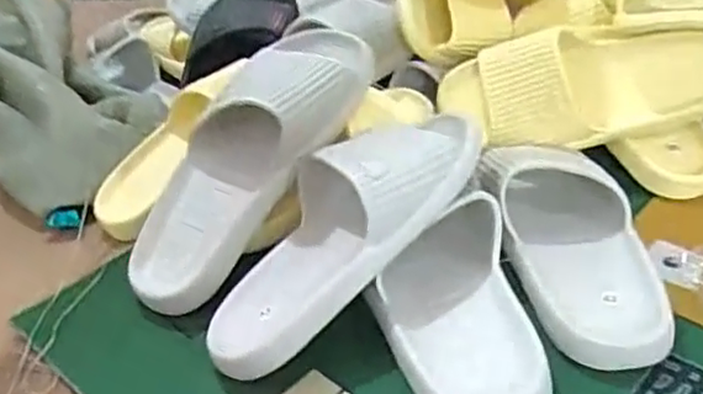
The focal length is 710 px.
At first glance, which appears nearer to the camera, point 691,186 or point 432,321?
point 432,321

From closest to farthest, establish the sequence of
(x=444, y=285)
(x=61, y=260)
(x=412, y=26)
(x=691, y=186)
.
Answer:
(x=444, y=285) → (x=691, y=186) → (x=412, y=26) → (x=61, y=260)

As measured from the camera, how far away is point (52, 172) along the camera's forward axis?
2.397ft

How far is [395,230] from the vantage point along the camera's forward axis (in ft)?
1.653

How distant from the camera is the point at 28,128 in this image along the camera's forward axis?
75.0cm

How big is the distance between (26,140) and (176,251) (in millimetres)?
293

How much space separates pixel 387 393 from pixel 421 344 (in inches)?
1.57

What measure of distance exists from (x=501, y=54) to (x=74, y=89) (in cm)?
44.9

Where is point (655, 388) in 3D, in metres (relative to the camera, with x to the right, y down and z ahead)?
(0.197, 0.124, 0.462)

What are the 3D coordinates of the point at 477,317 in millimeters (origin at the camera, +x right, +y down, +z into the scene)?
(88, 84, 496)

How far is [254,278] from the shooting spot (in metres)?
0.539

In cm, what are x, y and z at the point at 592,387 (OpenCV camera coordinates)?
(15.8, 12.5, 46.6)

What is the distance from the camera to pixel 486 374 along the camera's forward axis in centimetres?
45.1

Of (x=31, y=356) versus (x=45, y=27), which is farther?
(x=45, y=27)

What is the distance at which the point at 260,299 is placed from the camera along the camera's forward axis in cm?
51.8

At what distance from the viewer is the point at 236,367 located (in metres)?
0.475

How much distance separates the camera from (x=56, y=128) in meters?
0.730

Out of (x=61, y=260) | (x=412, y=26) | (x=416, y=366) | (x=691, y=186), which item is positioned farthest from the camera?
(x=61, y=260)

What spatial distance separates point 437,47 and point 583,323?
1.062ft

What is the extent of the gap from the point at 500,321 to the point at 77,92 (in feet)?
1.710

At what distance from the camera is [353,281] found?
1.627 feet

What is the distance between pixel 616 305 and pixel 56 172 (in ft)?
1.801

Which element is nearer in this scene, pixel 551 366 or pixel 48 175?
pixel 551 366
